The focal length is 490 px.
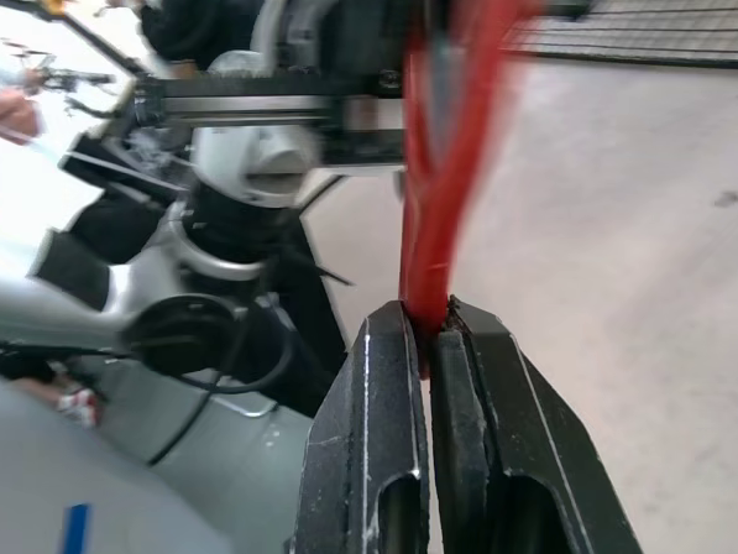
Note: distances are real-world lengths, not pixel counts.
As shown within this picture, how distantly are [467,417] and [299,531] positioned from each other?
0.03 meters

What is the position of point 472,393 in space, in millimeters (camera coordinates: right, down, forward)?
(14, 16, 67)

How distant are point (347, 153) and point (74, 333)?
0.20 metres

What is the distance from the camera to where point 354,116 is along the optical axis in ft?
0.43

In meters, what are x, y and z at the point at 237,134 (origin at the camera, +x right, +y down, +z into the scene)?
(-0.060, -0.066, 0.224)

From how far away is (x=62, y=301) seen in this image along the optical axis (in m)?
0.25

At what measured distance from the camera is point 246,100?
0.409 feet

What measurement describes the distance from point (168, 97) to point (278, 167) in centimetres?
11.1

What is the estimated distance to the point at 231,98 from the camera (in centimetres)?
12.4

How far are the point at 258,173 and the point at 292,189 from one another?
0.074 feet

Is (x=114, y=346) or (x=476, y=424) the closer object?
(x=476, y=424)

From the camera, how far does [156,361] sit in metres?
0.29

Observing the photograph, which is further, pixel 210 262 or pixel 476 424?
pixel 210 262

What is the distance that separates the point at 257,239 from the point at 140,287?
7.3 cm

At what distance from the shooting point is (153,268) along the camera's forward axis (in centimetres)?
28.1

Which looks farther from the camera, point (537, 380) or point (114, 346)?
point (114, 346)

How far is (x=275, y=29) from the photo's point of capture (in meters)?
0.14

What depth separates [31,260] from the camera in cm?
24.8

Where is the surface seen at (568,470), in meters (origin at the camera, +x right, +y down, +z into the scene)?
(0.024, 0.023, 0.059)

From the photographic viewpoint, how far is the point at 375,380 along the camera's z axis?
0.224 feet

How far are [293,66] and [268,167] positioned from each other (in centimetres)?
10.5
